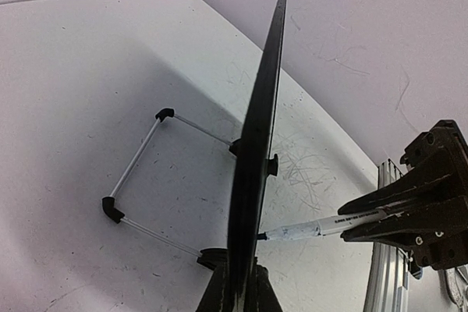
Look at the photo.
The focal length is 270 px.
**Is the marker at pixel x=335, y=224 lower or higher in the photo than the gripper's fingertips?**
higher

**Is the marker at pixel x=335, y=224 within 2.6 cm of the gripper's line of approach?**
nope

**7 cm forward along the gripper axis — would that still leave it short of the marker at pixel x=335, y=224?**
nope

